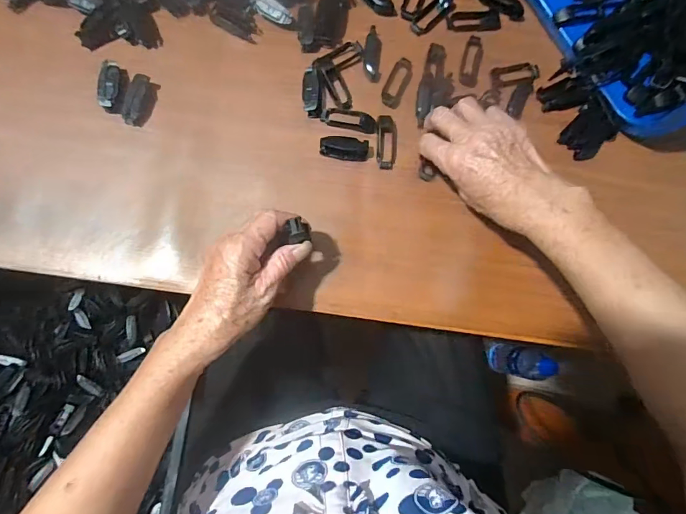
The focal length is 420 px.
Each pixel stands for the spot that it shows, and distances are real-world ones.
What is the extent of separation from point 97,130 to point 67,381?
501 mm

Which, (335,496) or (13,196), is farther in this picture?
(13,196)

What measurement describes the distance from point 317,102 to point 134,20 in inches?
8.04

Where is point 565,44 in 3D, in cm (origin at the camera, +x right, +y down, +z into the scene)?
(23.9, -22.8, 45.9)

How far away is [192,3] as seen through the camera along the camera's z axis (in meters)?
0.44

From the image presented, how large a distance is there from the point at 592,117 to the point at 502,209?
0.20 metres

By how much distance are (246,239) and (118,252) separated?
0.16m

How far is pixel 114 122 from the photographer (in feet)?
1.37

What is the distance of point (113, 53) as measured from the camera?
42.5 centimetres

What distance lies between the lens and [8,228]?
1.283 feet

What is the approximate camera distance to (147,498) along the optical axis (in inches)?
28.59

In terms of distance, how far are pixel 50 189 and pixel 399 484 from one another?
0.41m

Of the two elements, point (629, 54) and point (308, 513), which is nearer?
point (308, 513)

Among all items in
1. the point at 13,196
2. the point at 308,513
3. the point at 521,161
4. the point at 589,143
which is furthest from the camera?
the point at 589,143

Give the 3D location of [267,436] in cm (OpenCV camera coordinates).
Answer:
(-8.1, 19.1, 44.9)

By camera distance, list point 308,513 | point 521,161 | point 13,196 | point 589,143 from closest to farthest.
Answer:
point 308,513, point 521,161, point 13,196, point 589,143

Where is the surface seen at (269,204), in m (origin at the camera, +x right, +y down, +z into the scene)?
(-0.072, -0.051, 0.412)

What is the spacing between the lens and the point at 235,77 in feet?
1.45

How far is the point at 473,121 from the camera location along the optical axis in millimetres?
375

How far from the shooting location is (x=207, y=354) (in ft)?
1.02

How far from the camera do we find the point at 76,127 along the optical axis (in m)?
0.42

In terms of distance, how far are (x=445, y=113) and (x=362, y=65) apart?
119mm

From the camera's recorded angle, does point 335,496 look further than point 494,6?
No
